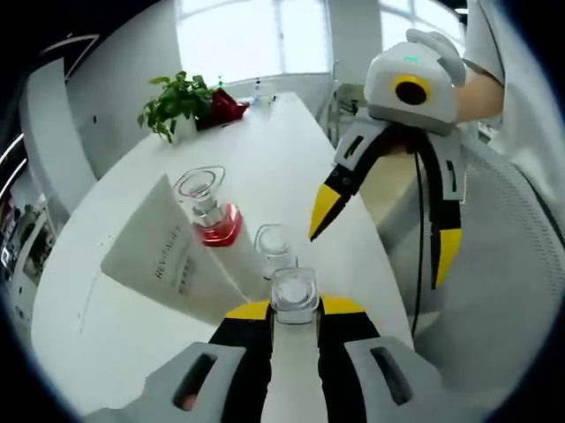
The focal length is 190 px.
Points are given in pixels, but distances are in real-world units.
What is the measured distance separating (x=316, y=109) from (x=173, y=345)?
2.34 meters

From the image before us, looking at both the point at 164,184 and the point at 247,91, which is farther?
the point at 247,91

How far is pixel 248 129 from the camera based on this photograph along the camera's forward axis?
0.70 meters

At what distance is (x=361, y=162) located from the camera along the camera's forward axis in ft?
0.48

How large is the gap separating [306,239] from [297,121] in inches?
24.16

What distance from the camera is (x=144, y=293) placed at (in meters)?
0.06

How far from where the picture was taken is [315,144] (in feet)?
1.74

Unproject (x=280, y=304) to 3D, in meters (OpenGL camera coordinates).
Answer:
(-0.003, -0.050, -0.093)

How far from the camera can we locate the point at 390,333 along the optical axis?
164 millimetres

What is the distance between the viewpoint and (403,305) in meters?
0.19

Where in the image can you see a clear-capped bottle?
[294,294]

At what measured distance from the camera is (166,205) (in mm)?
84

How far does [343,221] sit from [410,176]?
193.3 cm

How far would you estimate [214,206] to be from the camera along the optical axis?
126mm

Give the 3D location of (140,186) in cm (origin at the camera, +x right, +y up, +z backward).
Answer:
(-48.1, 8.3, -47.7)

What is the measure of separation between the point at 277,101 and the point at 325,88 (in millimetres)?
1120

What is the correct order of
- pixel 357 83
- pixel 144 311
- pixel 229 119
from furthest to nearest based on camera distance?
pixel 357 83 → pixel 229 119 → pixel 144 311

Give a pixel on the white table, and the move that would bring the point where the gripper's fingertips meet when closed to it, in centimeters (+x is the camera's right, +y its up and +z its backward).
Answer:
[292,142], offset (2.1, 26.6, -43.2)

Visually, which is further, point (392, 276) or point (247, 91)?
point (247, 91)
